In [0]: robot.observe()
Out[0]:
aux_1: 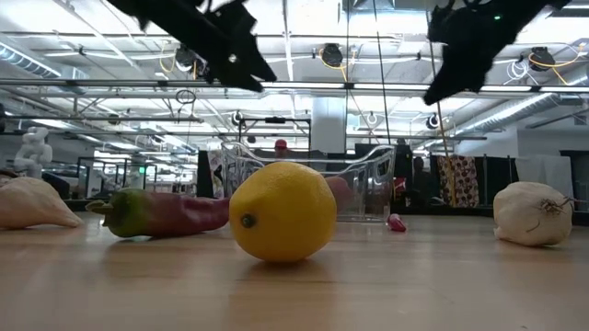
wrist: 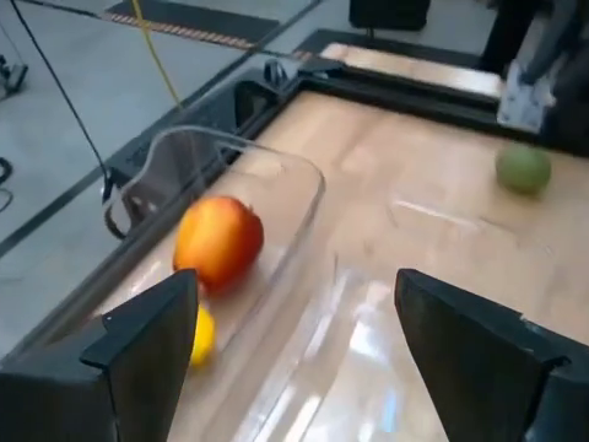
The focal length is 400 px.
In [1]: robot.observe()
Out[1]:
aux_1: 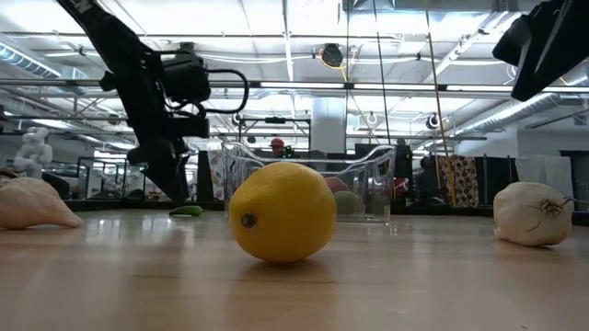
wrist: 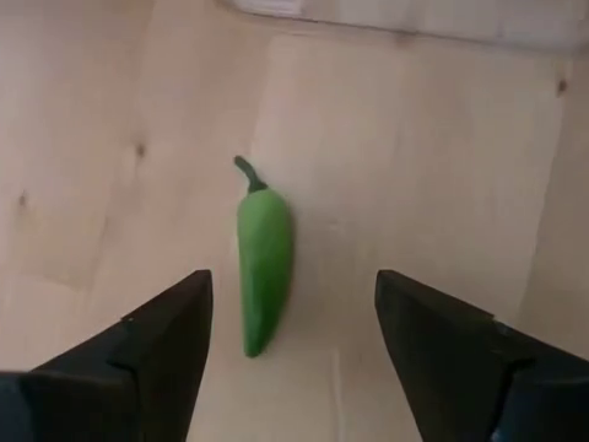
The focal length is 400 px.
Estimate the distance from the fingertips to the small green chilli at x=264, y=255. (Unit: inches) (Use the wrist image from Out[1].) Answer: around 0.9 in
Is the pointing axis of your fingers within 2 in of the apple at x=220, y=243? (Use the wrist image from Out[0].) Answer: no
